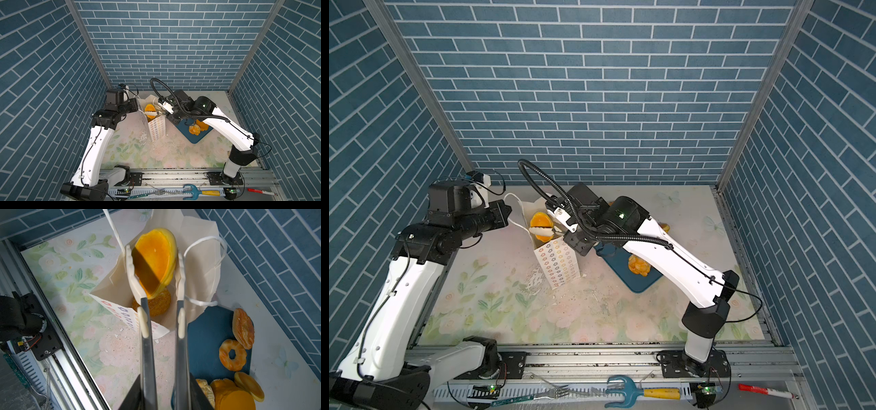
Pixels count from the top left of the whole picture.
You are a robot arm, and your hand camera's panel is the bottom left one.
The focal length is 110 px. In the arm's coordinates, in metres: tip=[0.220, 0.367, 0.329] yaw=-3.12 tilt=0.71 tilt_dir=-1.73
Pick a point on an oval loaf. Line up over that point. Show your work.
Oval loaf: pixel (243, 329)
Spot straight below the gripper: (161, 379)
Gap right in the image ≈ 0.336 m
Gap up in the image ≈ 0.070 m
Image right, in the arm's axes = (cos(yaw), sin(yaw)) = (cos(-3.12), sin(-3.12)) = (-1.000, -0.022)
Image up, in the arm's axes = (-sin(yaw), cos(yaw)) = (0.022, -1.000)
Move = gap right × image right + gap up × image up = 0.336 × (-1.000, -0.022) + 0.070 × (0.022, -1.000) = (-0.334, -0.077) m
New position = tip + move = (0.220, 0.367) + (-0.334, -0.077) = (-0.114, 0.290) m
Length of the move = √((-0.334)² + (-0.077)²) = 0.343 m
Lined up to begin with (within 0.02 m)? 0.343 ≥ 0.02, so no
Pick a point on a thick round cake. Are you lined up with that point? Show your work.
Thick round cake: pixel (154, 259)
Spot straight below the gripper: (161, 379)
Gap right in the image ≈ -0.006 m
Gap up in the image ≈ 0.116 m
Image right, in the arm's axes = (cos(yaw), sin(yaw)) = (cos(-3.12), sin(-3.12)) = (-1.000, -0.022)
Image up, in the arm's axes = (-sin(yaw), cos(yaw)) = (0.022, -1.000)
Move = gap right × image right + gap up × image up = -0.006 × (-1.000, -0.022) + 0.116 × (0.022, -1.000) = (0.009, -0.116) m
New position = tip + move = (0.220, 0.367) + (0.009, -0.116) = (0.229, 0.251) m
Length of the move = √(0.009² + (-0.116)²) = 0.116 m
Lined up (within 0.02 m)? 0.116 ≥ 0.02, so no
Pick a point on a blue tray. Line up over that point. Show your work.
Blue tray: pixel (206, 348)
Spot straight below the gripper: (161, 379)
Gap right in the image ≈ 0.217 m
Gap up in the image ≈ 0.006 m
Image right, in the arm's axes = (cos(yaw), sin(yaw)) = (cos(-3.12), sin(-3.12)) = (-1.000, -0.022)
Image up, in the arm's axes = (-sin(yaw), cos(yaw)) = (0.022, -1.000)
Move = gap right × image right + gap up × image up = 0.217 × (-1.000, -0.022) + 0.006 × (0.022, -1.000) = (-0.217, -0.011) m
New position = tip + move = (0.220, 0.367) + (-0.217, -0.011) = (0.003, 0.356) m
Length of the move = √((-0.217)² + (-0.011)²) = 0.217 m
Lined up to begin with (within 0.02 m)? 0.217 ≥ 0.02, so no
